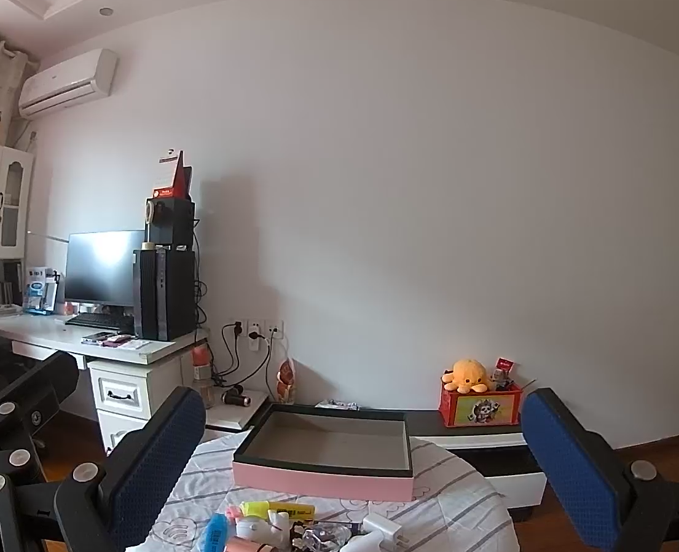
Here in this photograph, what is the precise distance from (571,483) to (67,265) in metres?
2.170

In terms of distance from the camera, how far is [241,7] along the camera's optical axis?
170.9cm

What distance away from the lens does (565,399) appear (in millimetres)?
1576

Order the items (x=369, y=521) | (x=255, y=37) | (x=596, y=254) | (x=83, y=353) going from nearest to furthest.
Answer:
(x=369, y=521)
(x=83, y=353)
(x=596, y=254)
(x=255, y=37)

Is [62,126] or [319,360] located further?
[62,126]

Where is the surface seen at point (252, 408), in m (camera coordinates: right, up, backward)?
(-0.369, -0.553, -1.501)

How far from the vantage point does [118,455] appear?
0.238 feet

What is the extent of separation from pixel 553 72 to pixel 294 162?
1454 mm

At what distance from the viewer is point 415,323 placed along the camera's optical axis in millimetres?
1641

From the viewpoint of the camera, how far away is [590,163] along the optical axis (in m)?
1.557

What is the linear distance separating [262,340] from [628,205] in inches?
77.90

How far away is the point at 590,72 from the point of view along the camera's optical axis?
1.541 m

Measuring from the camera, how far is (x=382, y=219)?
165.2 cm

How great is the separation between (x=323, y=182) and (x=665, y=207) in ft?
6.199

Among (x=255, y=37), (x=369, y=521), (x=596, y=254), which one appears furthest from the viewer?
(x=255, y=37)

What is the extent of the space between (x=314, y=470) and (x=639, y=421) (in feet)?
6.804

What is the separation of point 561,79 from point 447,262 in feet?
3.966

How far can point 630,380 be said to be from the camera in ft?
5.042

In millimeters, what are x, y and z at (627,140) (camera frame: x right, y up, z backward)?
(1558, 758, -1530)

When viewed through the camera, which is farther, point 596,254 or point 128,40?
point 128,40

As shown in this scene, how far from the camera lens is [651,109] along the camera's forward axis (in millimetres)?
1503

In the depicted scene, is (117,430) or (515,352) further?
(515,352)

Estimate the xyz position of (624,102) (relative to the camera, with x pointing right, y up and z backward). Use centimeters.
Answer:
(159.0, 99.8, -152.4)
